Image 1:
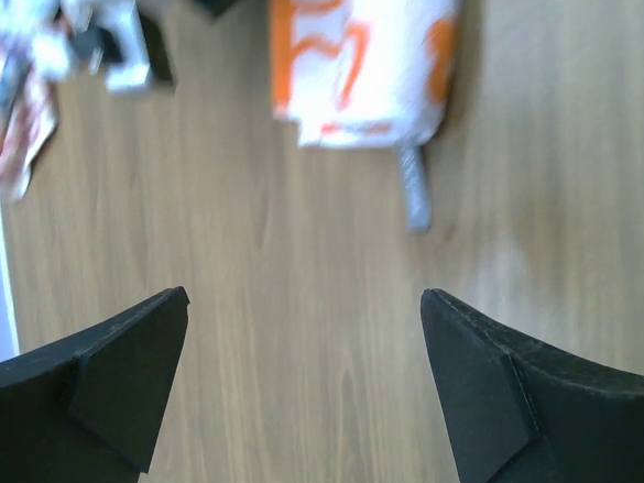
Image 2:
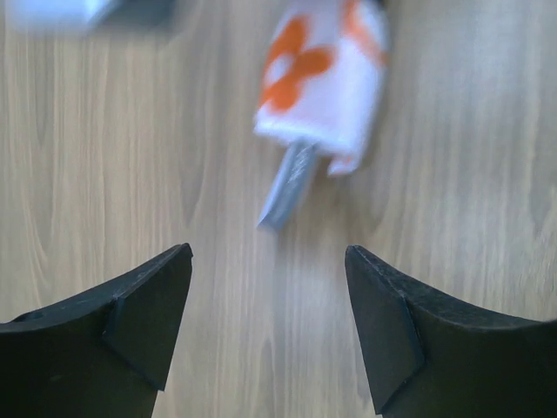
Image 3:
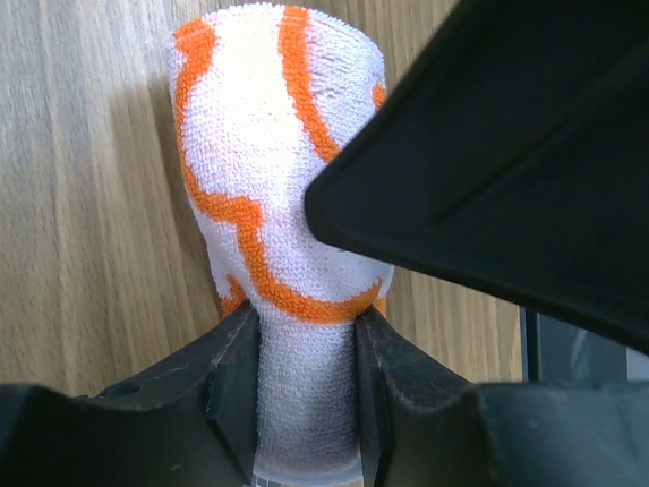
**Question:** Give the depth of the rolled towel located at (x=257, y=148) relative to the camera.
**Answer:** Roughly 108 millimeters.

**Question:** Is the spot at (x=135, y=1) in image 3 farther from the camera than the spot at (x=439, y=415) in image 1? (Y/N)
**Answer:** N.

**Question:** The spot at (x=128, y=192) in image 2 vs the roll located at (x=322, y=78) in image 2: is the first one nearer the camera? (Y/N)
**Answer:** N.

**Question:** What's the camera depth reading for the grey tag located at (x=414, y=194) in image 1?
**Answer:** Roughly 235 millimeters.

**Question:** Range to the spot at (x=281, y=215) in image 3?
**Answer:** Roughly 110 millimeters.

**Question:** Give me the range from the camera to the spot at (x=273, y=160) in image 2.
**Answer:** Roughly 237 millimeters.

